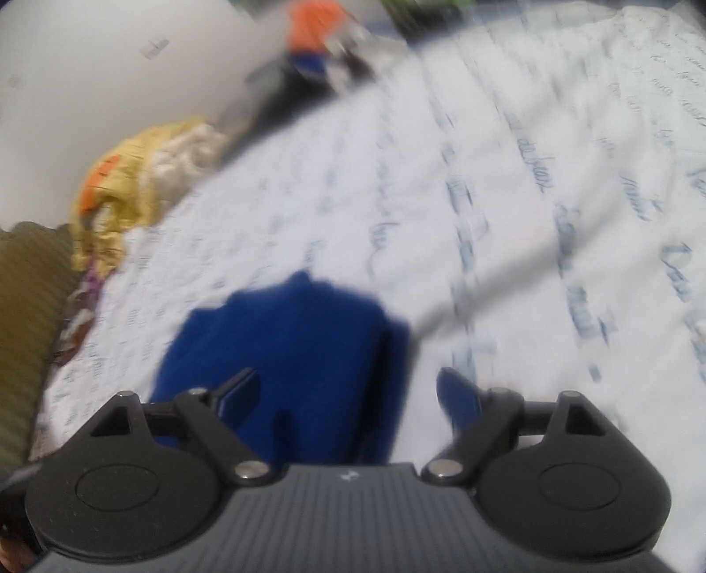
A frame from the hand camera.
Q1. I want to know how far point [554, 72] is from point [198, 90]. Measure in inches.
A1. 82.8 inches

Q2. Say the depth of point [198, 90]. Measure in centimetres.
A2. 161.5 centimetres

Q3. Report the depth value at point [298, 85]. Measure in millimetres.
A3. 611 millimetres

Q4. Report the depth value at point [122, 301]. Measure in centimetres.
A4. 54.8 centimetres

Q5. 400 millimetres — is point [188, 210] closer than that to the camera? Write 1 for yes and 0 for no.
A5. 0

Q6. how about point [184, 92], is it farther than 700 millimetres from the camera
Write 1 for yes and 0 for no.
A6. 1

